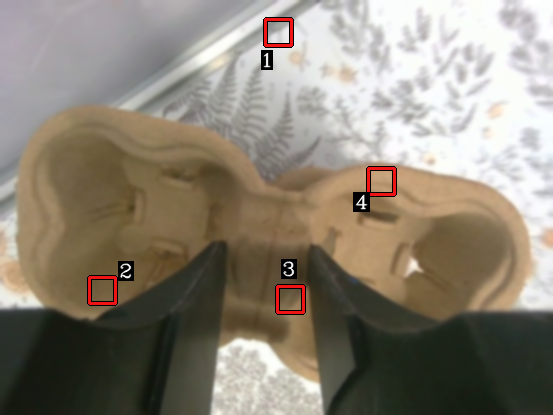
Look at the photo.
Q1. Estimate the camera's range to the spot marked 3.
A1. 14.4 centimetres

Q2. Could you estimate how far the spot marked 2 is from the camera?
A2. 16.2 centimetres

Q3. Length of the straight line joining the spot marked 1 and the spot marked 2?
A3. 21.8 centimetres

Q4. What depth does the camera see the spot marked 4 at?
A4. 12.7 centimetres

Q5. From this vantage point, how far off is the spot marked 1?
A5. 25.9 centimetres

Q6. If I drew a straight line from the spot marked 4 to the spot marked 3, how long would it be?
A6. 6.1 centimetres

